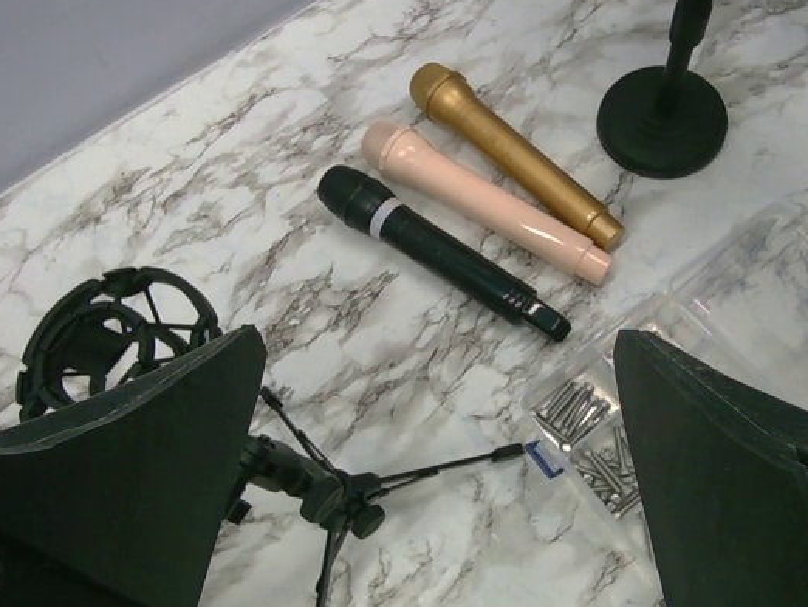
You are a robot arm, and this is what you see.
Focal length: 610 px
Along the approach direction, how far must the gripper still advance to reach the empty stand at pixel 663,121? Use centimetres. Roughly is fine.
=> 35 centimetres
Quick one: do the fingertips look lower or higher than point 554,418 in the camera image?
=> higher
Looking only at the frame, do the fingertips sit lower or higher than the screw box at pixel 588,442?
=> higher
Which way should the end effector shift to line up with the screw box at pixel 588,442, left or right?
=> right
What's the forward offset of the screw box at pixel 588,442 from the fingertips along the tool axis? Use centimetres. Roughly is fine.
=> 10 centimetres
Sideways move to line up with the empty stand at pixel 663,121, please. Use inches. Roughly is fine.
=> 7 inches to the right
